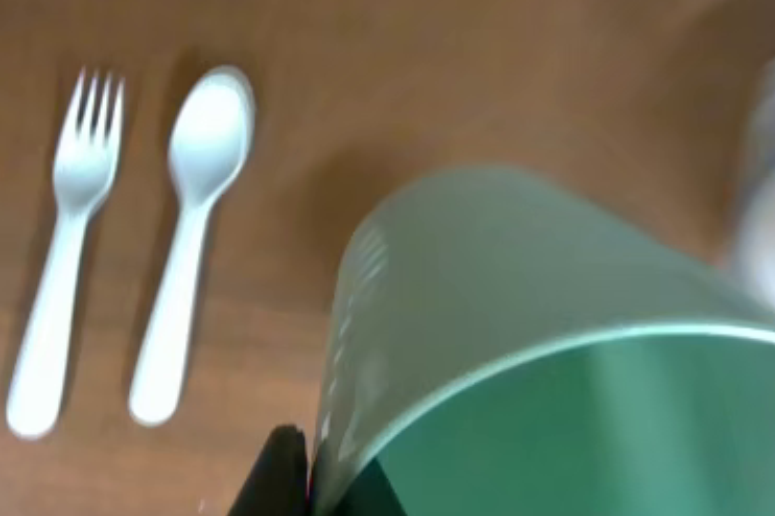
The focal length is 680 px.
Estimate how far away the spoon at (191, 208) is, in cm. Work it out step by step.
Physical size ≈ 16.8 cm
Endpoints: (133, 417), (231, 67)
Size in pixels = √((231 - 133)² + (417 - 67)²) = 363 px
Depth = focal length × physical size / size in pixels = 680 × 16.8 / 363 = 31.5 cm
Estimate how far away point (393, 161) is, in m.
0.328
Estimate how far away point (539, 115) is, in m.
0.338
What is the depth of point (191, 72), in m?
0.306
